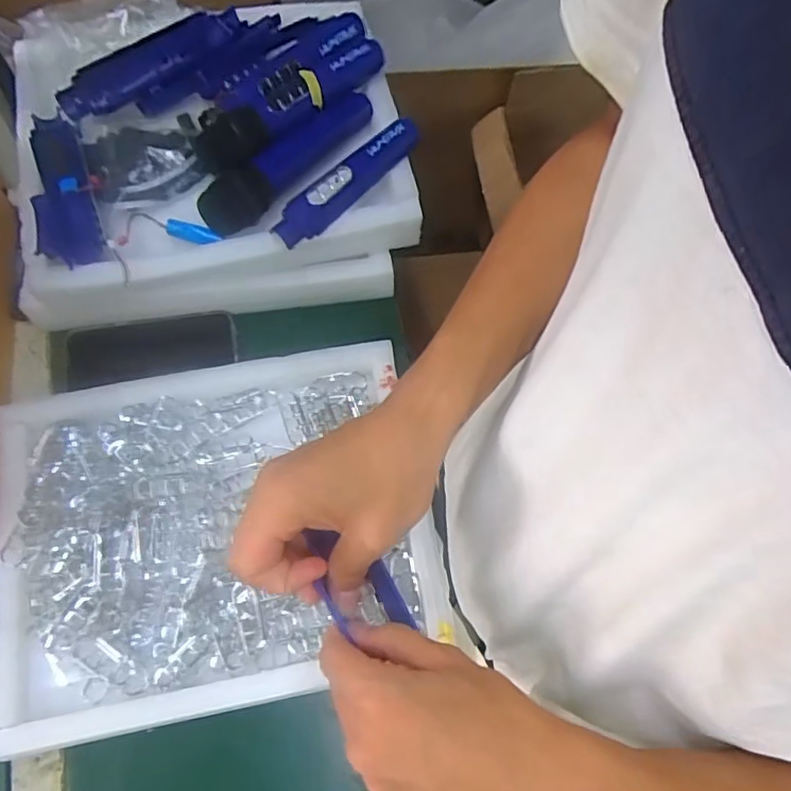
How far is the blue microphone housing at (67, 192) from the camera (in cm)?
53.1
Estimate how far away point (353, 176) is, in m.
0.53
